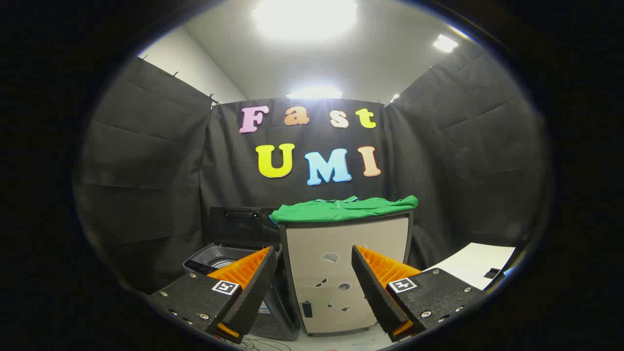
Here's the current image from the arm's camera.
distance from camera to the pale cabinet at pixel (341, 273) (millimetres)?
379
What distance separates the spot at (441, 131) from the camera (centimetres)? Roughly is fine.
78
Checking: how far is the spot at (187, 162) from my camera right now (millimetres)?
898
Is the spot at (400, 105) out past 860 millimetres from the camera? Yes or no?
Yes.
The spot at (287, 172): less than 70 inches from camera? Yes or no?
Yes.
